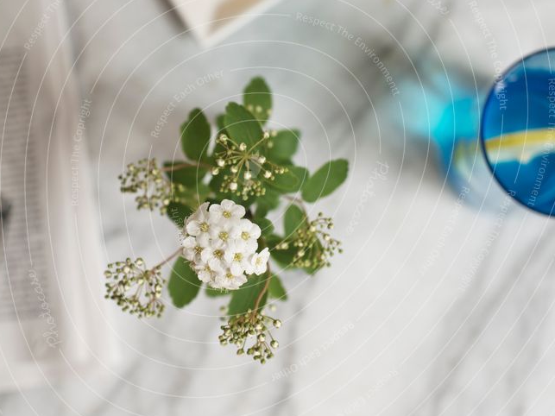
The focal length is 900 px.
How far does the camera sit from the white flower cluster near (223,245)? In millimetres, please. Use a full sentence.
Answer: The camera sees the white flower cluster near (223,245) at a depth of 368 millimetres.
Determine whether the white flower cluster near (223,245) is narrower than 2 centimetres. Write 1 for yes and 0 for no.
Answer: 0
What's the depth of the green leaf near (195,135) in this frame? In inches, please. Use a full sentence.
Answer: From where the picture was taken, the green leaf near (195,135) is about 16.9 inches away.
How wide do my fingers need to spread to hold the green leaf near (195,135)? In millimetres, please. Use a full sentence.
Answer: The green leaf near (195,135) is approximately 14 millimetres in width.
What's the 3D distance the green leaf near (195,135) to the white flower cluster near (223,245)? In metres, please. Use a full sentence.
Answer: Measured in 3D, the distance from the green leaf near (195,135) to the white flower cluster near (223,245) is 0.080 metres.
